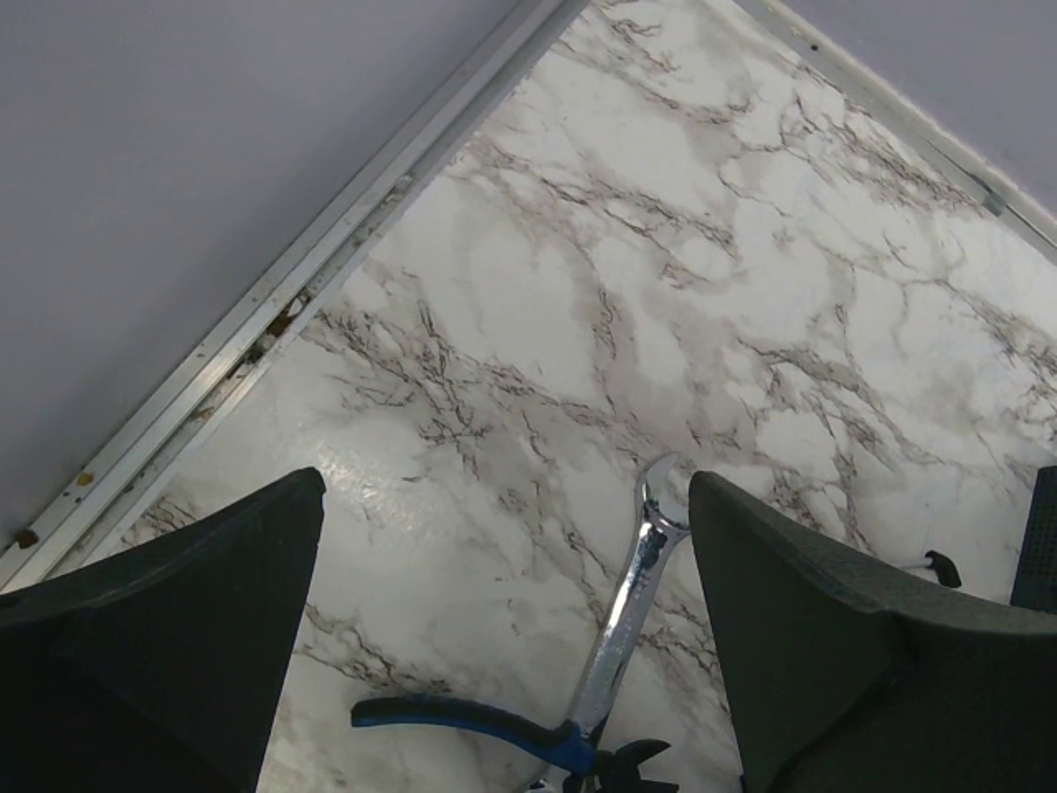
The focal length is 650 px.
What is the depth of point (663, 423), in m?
0.366
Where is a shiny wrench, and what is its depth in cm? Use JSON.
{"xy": [663, 519], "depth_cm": 35.1}
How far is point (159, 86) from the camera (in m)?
0.227
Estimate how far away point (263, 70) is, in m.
0.267
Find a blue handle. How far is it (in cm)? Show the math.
Position in the image: (564, 747)
Opposite edges: (364, 702), (594, 753)
Size in pixels = √((594 − 364)² + (753 − 702)²) = 236 px
Actual size ≈ 11.2 cm
Distance from the camera = focal length × actual size / size in pixels = 650 × 11.2 / 236 = 30.8 cm
